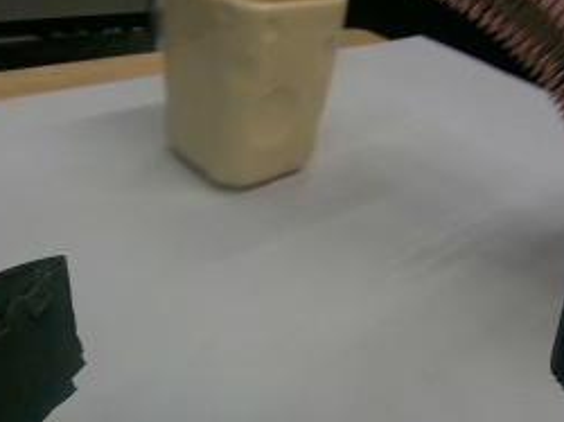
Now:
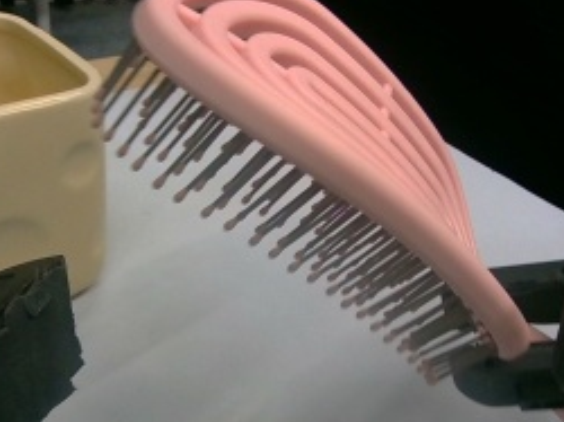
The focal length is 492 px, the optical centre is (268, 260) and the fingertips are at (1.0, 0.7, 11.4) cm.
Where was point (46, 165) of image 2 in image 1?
[311, 49]
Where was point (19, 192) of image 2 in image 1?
[293, 67]
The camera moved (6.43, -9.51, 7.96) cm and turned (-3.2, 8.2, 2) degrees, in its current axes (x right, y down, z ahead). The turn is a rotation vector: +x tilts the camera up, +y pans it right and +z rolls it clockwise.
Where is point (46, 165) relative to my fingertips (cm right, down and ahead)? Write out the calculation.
In image 1: (311, 49)
Lens distortion: small
With the camera's turn undone = (311, 49) rotated by (3.2, -8.2, -2) degrees = (233, 16)
Parallax in x = 233 - 46 = 187 px
Pixels from centre = 233 - 268 = -35 px
Depth = (focal length · move right - pixels from centre · move ahead) / parallax = (492 · 6.43 - (-35) · 7.96) / 187 = (3163.56 - (-278.6)) / 187 = 3442.16 / 187 = 18.4 cm
Right of the camera = (x - centre x) · depth / focal length = (46 - 268) · 18.4 / 492 = -8.3 cm
Down from the camera = (y - centre y) · depth / focal length = (165 - 260) · 18.4 / 492 = -3.6 cm
Offset = (right, down, depth) - fingertips = (-8.3, -3.6, 18.4) - (1.0, 0.7, 11.4) = (-9.3, -4.3, 7.0) cm
Between the fingers? no
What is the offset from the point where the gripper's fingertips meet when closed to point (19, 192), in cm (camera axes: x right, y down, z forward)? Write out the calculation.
In image 1: (293, 67)
Lens distortion: small
With the camera's turn undone = (293, 67) rotated by (3.2, -8.2, -2) degrees = (215, 34)
Parallax in x = 215 - 19 = 196 px
Pixels from centre = 215 - 268 = -53 px
Depth = (focal length · move right - pixels from centre · move ahead) / parallax = (492 · 6.43 - (-53) · 7.96) / 196 = (3163.56 - (-421.88)) / 196 = 3585.44 / 196 = 18.3 cm
Right of the camera = (x - centre x) · depth / focal length = (19 - 268) · 18.3 / 492 = -9.3 cm
Down from the camera = (y - centre y) · depth / focal length = (192 - 260) · 18.3 / 492 = -2.5 cm
Offset = (right, down, depth) - fingertips = (-9.3, -2.5, 18.3) - (1.0, 0.7, 11.4) = (-10.3, -3.2, 6.9) cm
Between the fingers? no
